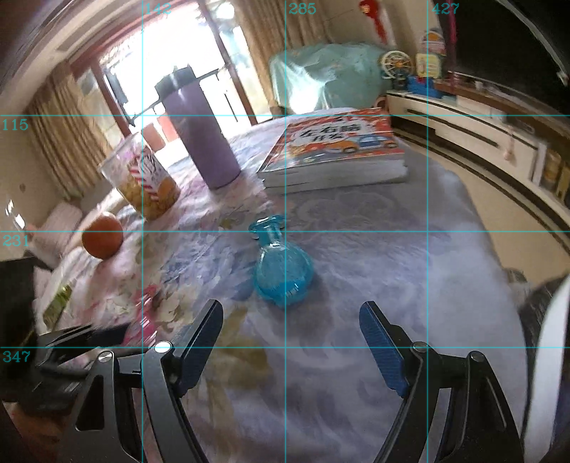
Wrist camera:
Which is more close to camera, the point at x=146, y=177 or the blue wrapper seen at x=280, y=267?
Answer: The blue wrapper seen at x=280, y=267.
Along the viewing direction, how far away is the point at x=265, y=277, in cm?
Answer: Approx. 14.8 cm.
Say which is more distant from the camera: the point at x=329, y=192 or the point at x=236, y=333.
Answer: The point at x=329, y=192.
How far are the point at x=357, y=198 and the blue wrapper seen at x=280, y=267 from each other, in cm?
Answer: Approx. 10.0 cm.
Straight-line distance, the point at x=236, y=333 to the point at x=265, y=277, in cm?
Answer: Approx. 4.4 cm.
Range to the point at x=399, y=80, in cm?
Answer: Approx. 107.4 cm.
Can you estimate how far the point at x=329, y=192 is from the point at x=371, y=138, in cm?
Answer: Approx. 8.5 cm.
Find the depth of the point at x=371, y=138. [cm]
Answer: Approx. 21.5 cm.
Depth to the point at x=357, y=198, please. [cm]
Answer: Approx. 19.3 cm.
